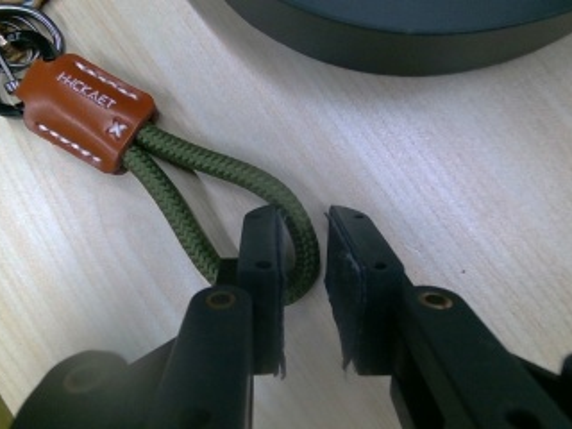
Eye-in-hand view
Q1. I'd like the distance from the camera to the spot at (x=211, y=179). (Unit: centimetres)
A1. It's about 11.9 cm away.

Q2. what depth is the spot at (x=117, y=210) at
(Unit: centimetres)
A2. Maybe 12.0 cm.

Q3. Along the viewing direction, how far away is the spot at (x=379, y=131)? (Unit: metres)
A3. Roughly 0.113 m.

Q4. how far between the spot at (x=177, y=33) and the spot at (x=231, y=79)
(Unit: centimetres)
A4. I'd say 2.2 cm.

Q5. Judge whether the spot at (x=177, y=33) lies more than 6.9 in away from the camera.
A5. no

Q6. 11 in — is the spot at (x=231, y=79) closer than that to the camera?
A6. yes

